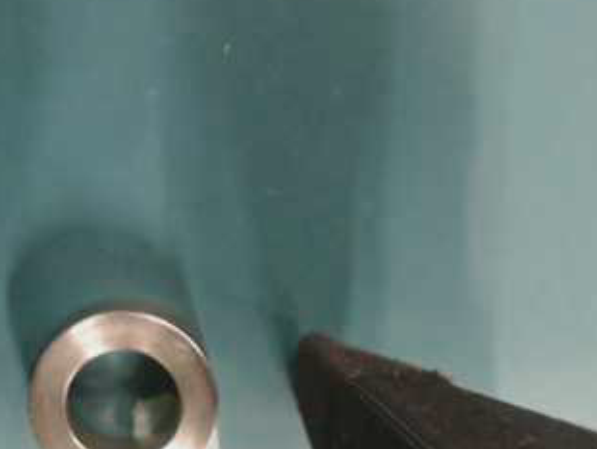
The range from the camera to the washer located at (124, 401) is 17.1 cm.
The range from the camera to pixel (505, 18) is 16.9 cm.
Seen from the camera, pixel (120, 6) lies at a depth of 16.2 cm.
